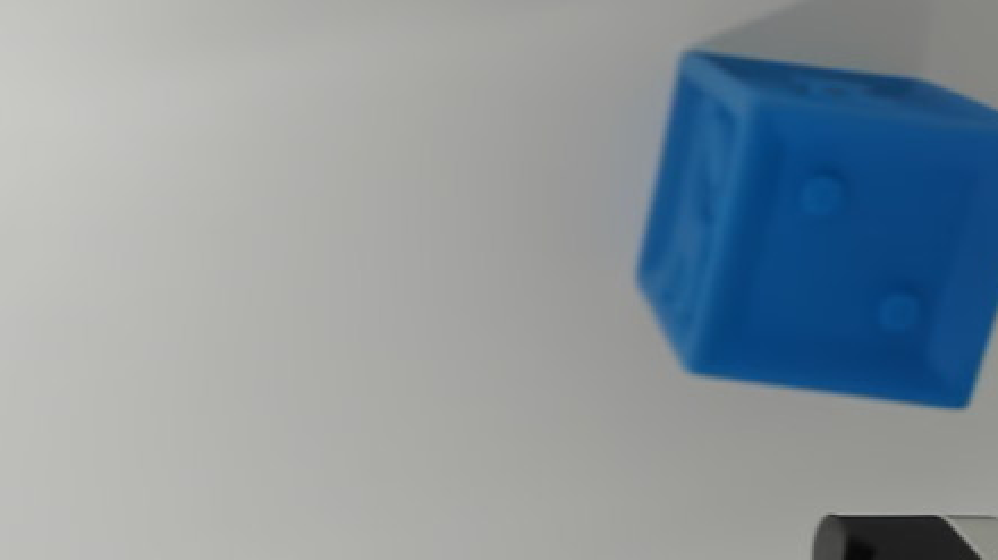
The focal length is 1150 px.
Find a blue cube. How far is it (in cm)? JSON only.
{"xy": [838, 223], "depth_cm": 20.9}
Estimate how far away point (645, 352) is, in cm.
27.1
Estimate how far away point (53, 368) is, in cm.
27.4
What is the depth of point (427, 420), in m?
0.277
